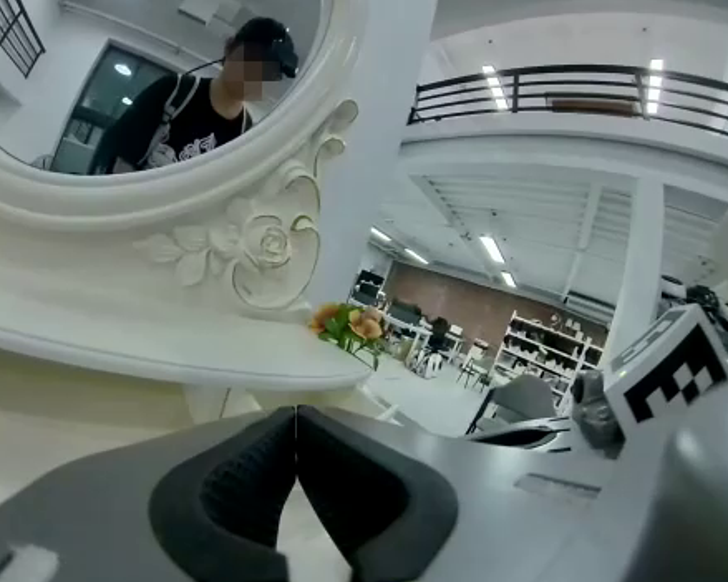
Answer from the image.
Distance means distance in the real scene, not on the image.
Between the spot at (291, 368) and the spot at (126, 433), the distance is 0.153 metres.
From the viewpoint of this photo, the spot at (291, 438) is 0.093 metres away.
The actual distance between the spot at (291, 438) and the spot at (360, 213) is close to 0.396 metres.
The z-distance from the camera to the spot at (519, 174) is 2.166 metres.
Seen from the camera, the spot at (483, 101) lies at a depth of 2.404 metres.
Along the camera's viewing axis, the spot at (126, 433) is 0.129 metres out.
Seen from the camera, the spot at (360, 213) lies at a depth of 0.434 metres.
